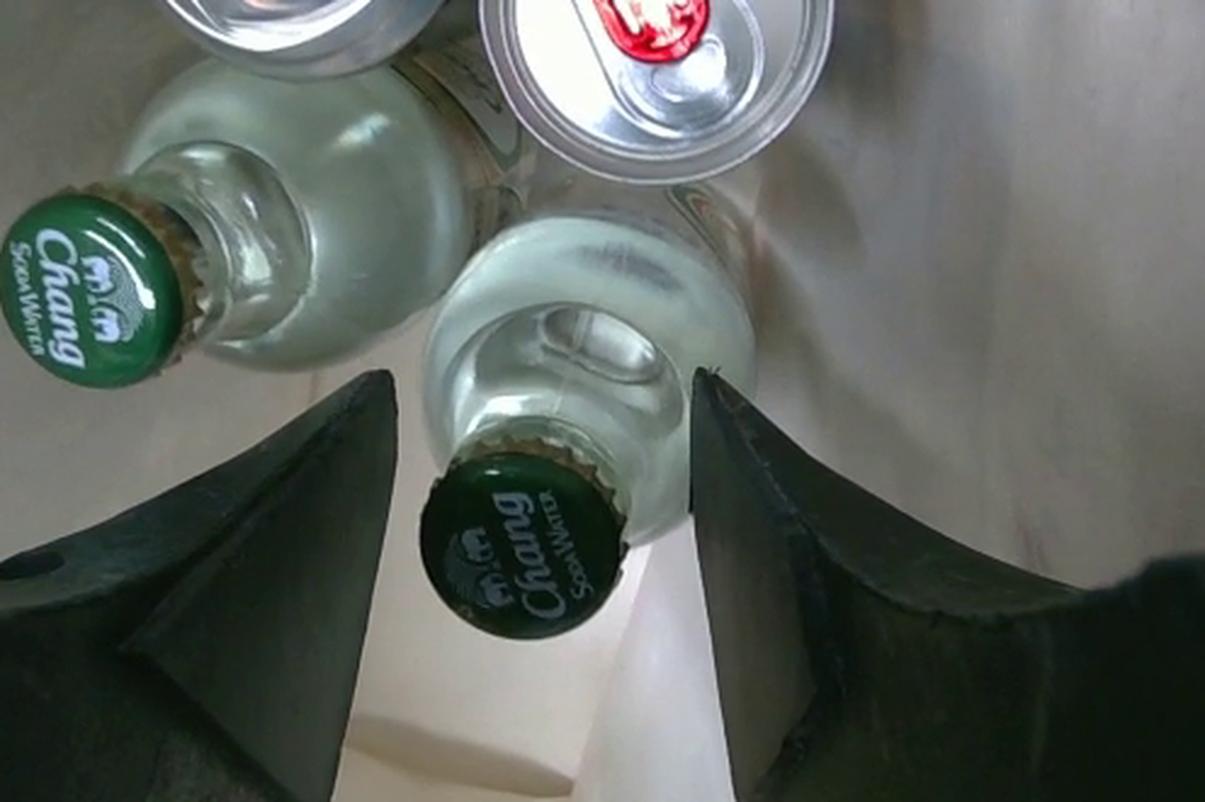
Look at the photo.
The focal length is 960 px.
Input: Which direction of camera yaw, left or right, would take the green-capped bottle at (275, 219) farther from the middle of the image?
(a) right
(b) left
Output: a
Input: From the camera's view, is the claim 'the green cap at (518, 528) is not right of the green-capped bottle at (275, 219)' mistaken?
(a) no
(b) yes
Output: b
